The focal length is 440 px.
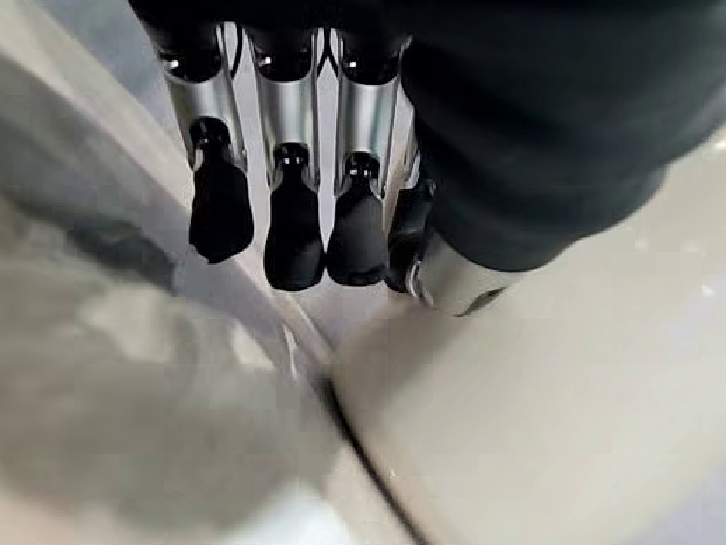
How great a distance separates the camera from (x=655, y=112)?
50mm

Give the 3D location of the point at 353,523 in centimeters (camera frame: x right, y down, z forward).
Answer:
(-0.2, 6.3, 10.8)

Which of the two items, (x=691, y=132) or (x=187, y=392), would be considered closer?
(x=691, y=132)

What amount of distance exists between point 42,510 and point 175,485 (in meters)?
0.021

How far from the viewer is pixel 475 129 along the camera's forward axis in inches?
2.53

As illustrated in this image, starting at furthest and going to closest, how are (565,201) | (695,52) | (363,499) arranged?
(363,499)
(565,201)
(695,52)

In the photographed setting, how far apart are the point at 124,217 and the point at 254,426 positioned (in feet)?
0.229

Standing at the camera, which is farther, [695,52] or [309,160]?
[309,160]

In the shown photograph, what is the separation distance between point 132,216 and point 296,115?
0.057m

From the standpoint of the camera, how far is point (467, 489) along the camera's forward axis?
14.6cm

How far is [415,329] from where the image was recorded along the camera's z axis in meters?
0.157

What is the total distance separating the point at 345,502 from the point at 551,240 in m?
0.083

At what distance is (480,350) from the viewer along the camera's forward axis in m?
0.148

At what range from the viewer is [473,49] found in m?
0.055

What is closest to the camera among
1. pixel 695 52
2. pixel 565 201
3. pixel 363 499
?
pixel 695 52

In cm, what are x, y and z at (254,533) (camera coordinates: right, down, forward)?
(-1.8, 4.2, 7.0)

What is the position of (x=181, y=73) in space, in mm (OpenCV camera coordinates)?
(-47, -52, 114)

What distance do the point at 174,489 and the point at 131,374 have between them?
20 millimetres

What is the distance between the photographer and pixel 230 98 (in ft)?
0.410

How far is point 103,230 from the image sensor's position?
10.1 cm

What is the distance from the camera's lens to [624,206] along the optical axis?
66 millimetres

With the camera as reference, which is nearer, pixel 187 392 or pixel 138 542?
pixel 138 542
